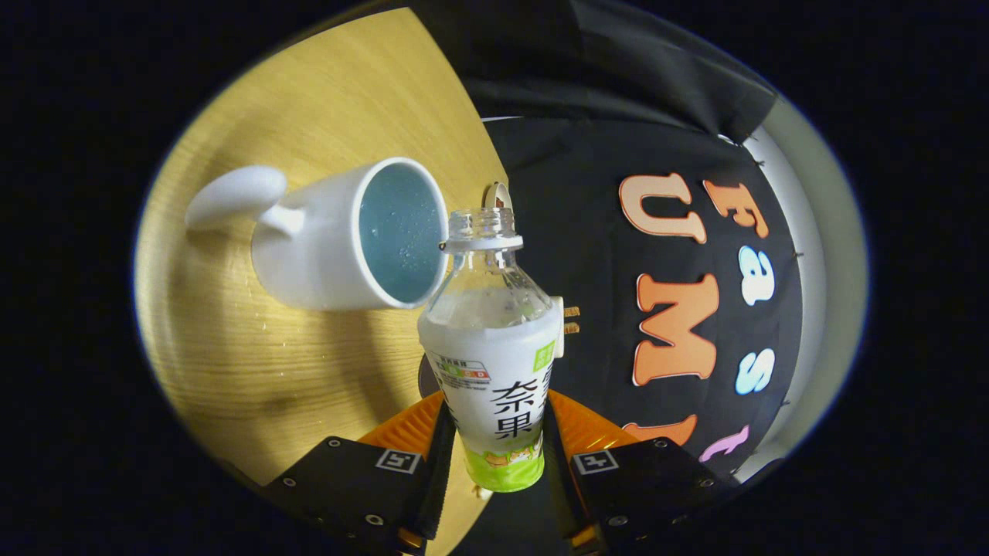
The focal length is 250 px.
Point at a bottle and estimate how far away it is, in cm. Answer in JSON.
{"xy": [492, 317], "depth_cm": 8.4}
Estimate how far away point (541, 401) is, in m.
0.105
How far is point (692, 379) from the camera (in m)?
0.539
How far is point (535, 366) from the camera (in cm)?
9.0
